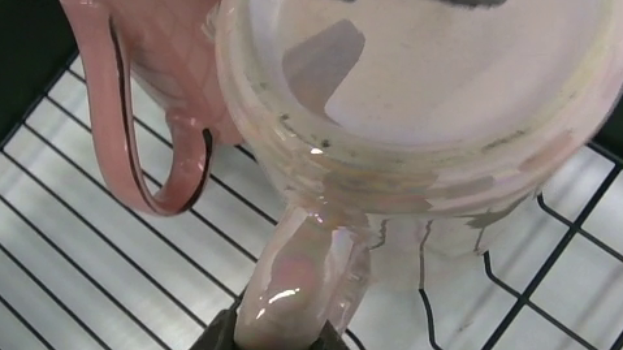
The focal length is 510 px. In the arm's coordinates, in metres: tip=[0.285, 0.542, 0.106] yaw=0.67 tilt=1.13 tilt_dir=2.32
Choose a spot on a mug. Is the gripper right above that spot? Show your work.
Mug: at (139, 22)
Spot straight below the gripper: (273, 320)
Offset right in the picture ≈ -0.032 m
Offset up in the picture ≈ 0.077 m
Picture right, in the arm's axes = (cos(yaw), sin(yaw)) = (cos(0.67), sin(0.67)) = (0.784, 0.621)
Picture up, in the arm's axes = (-sin(yaw), cos(yaw)) = (-0.621, 0.784)
Move = offset right · picture right + offset up · picture up = -0.032 · (0.784, 0.621) + 0.077 · (-0.621, 0.784) = (-0.073, 0.040) m
Goal = tip + move = (0.285, 0.542) + (-0.073, 0.040) = (0.212, 0.582) m
Distance to move = √((-0.073)² + 0.040²) = 0.083 m
Lined up (within 0.02 m)? 0.083 ≥ 0.02, so no
